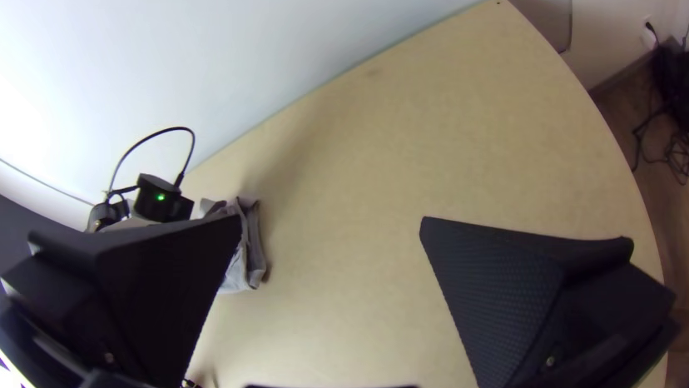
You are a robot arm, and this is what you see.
**Question:** Estimate the distance between the camera and the t-shirt at (253, 256). No need to be exact.
**Answer:** 521 mm

**Question:** Is point (364, 105) nearer to the point the photo was taken from than point (560, 228)? (Y/N)
**Answer:** N

**Question:** Taking depth into account, what's the distance between point (560, 228) and the t-shirt at (253, 256)? No need to be exact.
**Answer:** 504 mm

**Question:** Between point (218, 137) and point (253, 83), how far is it? No need to be exact.
**Answer:** 213 mm

**Question:** Can you tell me whether point (527, 38) or point (253, 83) is closer to the camera?
**Answer:** point (527, 38)

**Question:** Please determine how far apart point (364, 105) and point (430, 67) are. No need to be exact.
**Answer:** 139 mm

**Question:** What's the camera's distance to point (218, 137)? No need to be exact.
**Answer:** 697 mm

**Question:** what depth is point (430, 67) at
No need to be exact.
**Answer:** 441 mm

